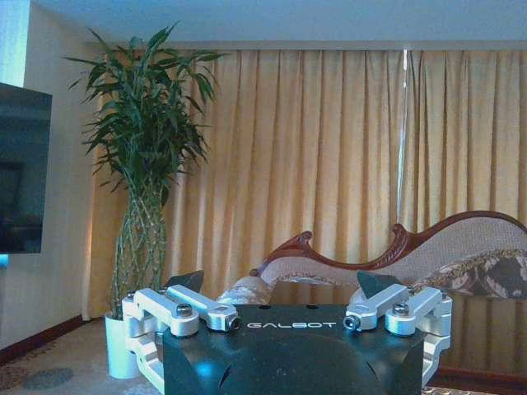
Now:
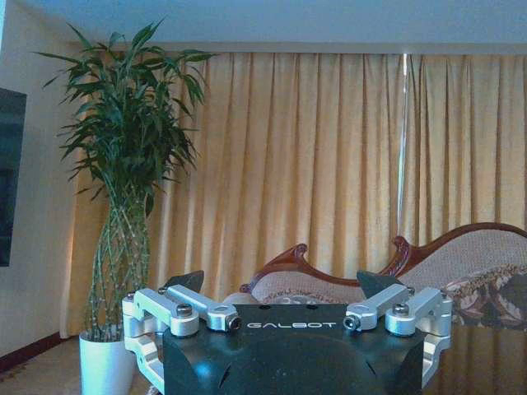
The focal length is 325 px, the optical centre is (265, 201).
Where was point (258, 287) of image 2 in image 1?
[267, 271]
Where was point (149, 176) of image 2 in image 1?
[165, 169]
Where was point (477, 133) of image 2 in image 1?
[474, 126]
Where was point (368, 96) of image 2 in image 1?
[370, 91]
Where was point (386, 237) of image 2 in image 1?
[386, 225]
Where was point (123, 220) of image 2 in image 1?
[142, 211]
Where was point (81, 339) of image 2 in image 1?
[107, 318]
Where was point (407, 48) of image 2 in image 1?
[406, 45]
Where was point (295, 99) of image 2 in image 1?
[299, 94]
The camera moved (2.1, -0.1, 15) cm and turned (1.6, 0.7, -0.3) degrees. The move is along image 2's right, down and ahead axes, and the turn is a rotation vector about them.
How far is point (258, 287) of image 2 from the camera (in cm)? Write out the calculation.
In image 1: (267, 271)
Lens distortion: small
Corrected for the turn = (267, 271) rotated by (-1.6, -0.7, 0.3) degrees = (263, 281)
Disparity in y = 281 - 287 = -6 px, too small to triangulate
Depth by eye: about 183.2 cm
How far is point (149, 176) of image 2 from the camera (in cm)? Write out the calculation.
In image 1: (165, 169)
Lens distortion: small
Corrected for the turn = (165, 169) rotated by (-1.6, -0.7, 0.3) degrees = (161, 178)
Disparity in x = 161 - 149 = 12 px
Pixels from centre = 161 - 265 = -104 px
Depth = (focal length * move right - pixels from centre * move ahead) / disparity = (325 * 2.1 - (-104) * 15) / 12 = (682.5 - (-1560)) / 12 = 2242.5 / 12 = 186.9 cm
